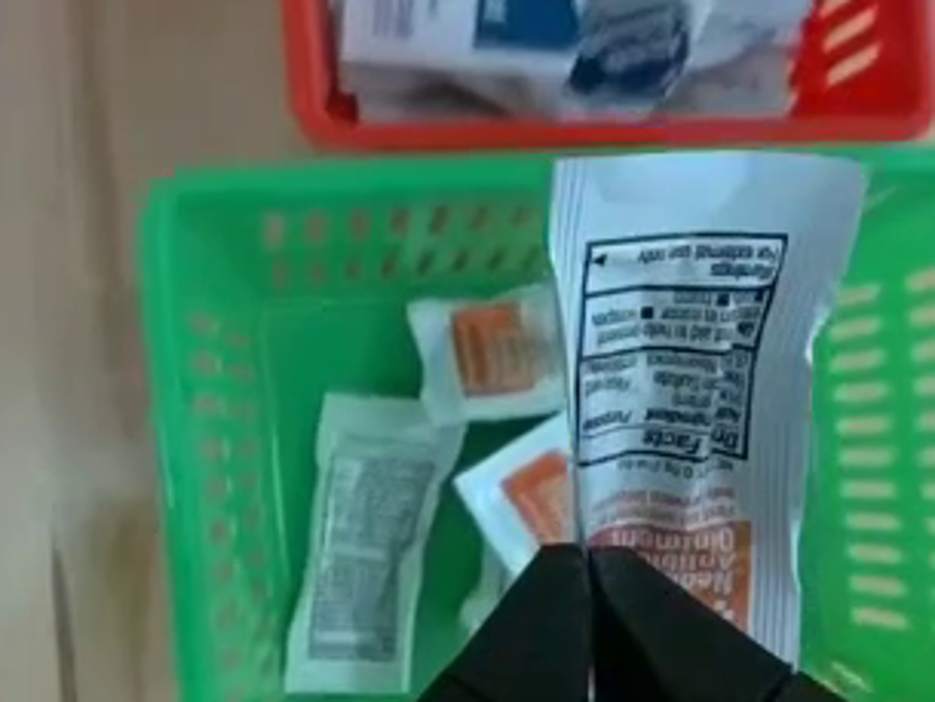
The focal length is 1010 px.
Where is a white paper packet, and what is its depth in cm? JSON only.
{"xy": [488, 341], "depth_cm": 20.7}
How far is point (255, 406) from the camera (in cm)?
19.7
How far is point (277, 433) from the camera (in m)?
0.205
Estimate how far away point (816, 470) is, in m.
0.229
